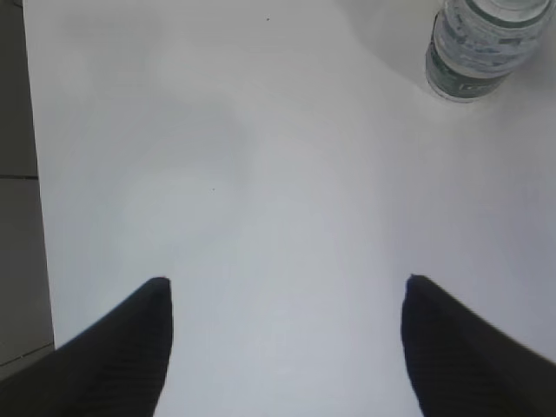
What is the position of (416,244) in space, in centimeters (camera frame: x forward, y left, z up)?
(35.6, -11.5, -4.2)

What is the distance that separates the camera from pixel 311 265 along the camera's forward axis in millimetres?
379

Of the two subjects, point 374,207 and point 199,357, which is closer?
point 374,207

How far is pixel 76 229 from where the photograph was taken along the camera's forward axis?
442 millimetres

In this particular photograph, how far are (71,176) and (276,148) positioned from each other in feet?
0.721

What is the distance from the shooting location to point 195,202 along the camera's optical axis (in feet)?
1.339

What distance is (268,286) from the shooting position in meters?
0.389

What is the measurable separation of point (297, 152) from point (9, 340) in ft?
1.161

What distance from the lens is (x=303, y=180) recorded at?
381 millimetres

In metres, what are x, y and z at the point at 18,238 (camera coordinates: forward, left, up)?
(0.450, 0.271, -0.046)

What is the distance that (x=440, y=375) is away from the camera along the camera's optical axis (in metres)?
0.096

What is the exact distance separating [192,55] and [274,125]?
108 millimetres

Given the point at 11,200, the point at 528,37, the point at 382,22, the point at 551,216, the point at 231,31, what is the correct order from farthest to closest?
the point at 11,200, the point at 231,31, the point at 382,22, the point at 551,216, the point at 528,37

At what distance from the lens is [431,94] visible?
0.354 m

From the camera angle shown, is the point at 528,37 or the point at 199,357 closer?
the point at 528,37

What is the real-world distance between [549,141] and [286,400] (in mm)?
307

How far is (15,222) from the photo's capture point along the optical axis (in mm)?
449
